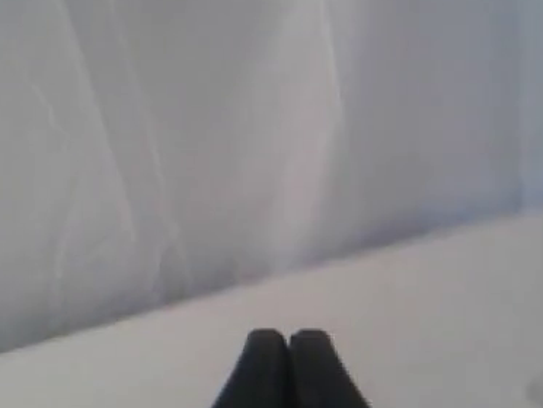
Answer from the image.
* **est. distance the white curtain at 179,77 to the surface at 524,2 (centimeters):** 37.4
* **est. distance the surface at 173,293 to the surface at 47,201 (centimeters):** 18.3
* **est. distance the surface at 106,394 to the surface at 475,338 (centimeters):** 36.8
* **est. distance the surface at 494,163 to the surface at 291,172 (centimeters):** 25.5
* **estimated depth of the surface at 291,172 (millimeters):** 778
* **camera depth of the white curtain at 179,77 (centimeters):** 68.6
